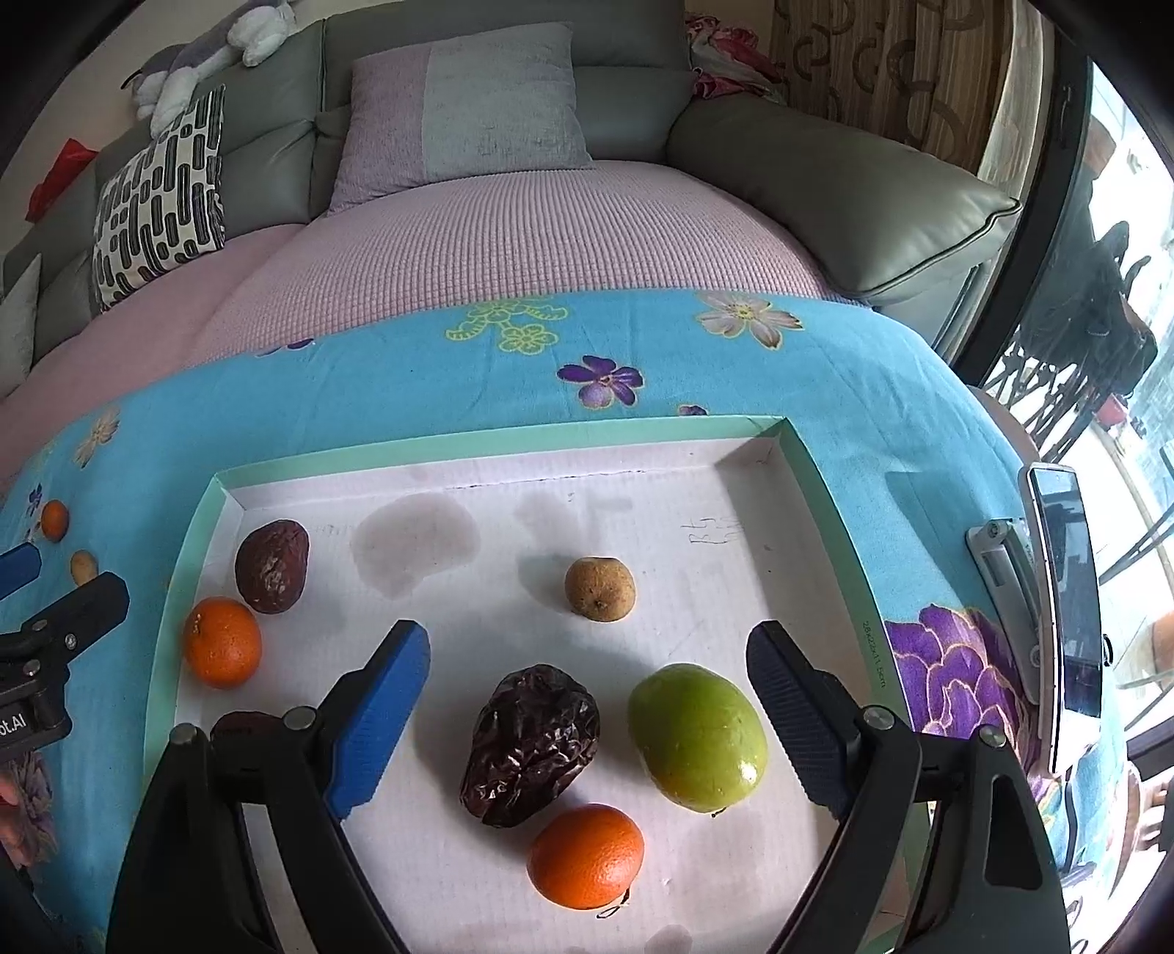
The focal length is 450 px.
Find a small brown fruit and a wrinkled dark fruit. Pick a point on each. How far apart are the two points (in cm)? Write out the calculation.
Small brown fruit: at (600, 588), depth ≈ 15.4 cm
Wrinkled dark fruit: at (533, 744), depth ≈ 11.3 cm
Difference in the image plane ≈ 4.3 cm
Depth difference = 15.4 - 11.3 = 4.1 cm
Distance = sqrt(difference in the image plane^2 + depth difference^2) = sqrt(4.3^2 + 4.1^2) = 5.9 cm
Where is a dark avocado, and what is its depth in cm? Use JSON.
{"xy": [270, 563], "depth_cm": 14.5}
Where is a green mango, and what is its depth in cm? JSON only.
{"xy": [698, 738], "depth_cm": 10.9}
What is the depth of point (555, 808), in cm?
12.6
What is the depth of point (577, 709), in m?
0.12
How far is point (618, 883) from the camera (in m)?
0.09
